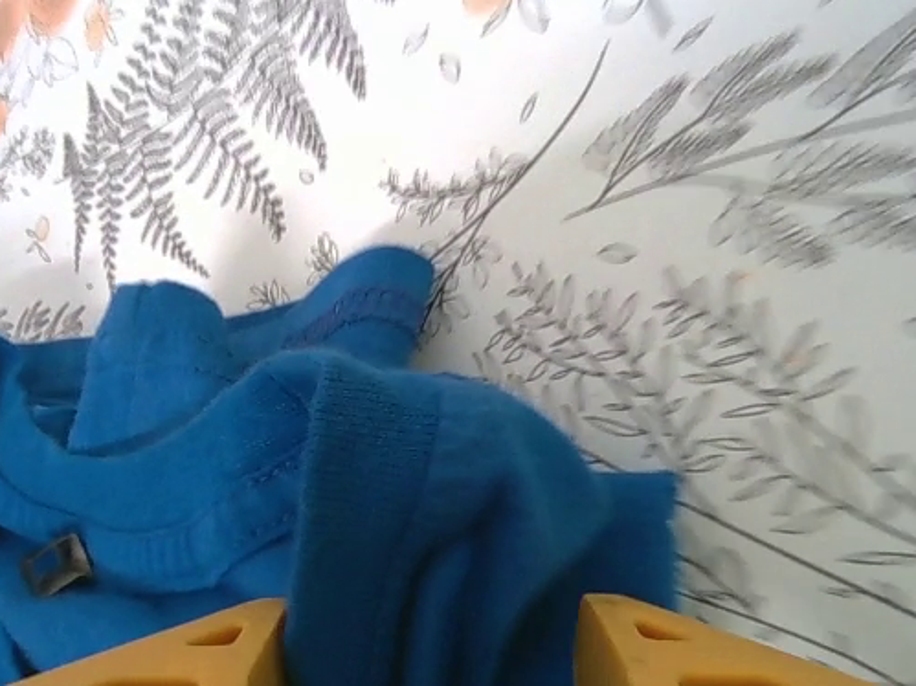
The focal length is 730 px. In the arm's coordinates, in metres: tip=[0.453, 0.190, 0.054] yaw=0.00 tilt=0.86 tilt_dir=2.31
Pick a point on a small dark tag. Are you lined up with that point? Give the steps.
Small dark tag: at (57, 564)
Where the gripper would land if it went straight down: (437, 636)
Gap right in the image ≈ -0.101 m
Gap up in the image ≈ 0.002 m
Image right, in the arm's axes = (cos(yaw), sin(yaw)) = (cos(0.00), sin(0.00)) = (1.000, 0.000)
Image up, in the arm's axes = (-sin(yaw), cos(yaw)) = (0.000, 1.000)
Move = gap right * image right + gap up * image up = -0.101 * (1.000, 0.000) + 0.002 * (0.000, 1.000) = (-0.101, 0.002) m
New position = tip + move = (0.453, 0.190) + (-0.101, 0.002) = (0.352, 0.192) m
Distance to move = sqrt((-0.101)^2 + 0.002^2) = 0.101 m
Lined up (within 0.02 m)? 0.101 >= 0.02, so no
